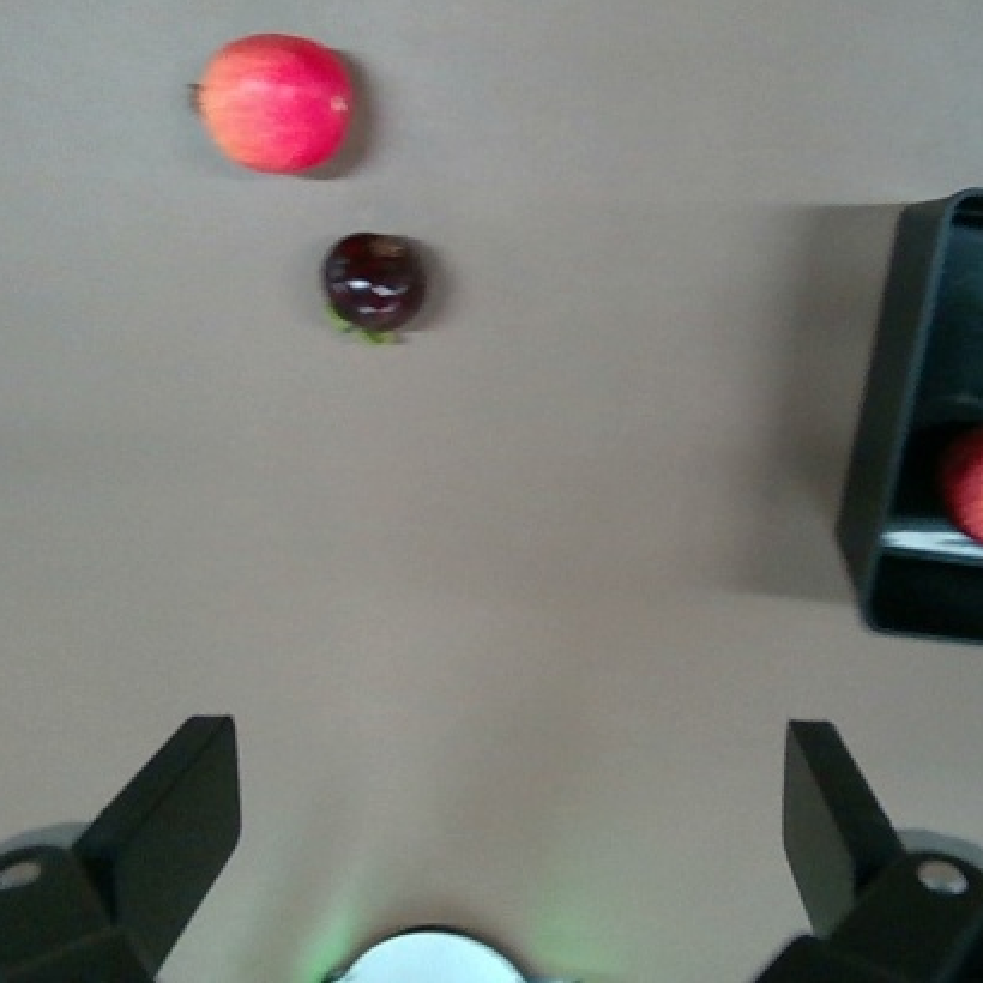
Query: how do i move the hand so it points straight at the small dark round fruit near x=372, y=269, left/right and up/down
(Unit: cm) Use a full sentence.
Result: The horizontal and vertical correction to target the small dark round fruit near x=372, y=269 is 10.1 cm to the left and 11.4 cm up.
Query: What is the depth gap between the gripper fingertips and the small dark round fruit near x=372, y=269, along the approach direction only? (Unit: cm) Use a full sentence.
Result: The approach-axis offset between the TCP and the small dark round fruit near x=372, y=269 is 37.2 cm.
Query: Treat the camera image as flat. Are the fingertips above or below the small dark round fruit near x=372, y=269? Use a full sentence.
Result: In the camera image, the fingertips are below the small dark round fruit near x=372, y=269.
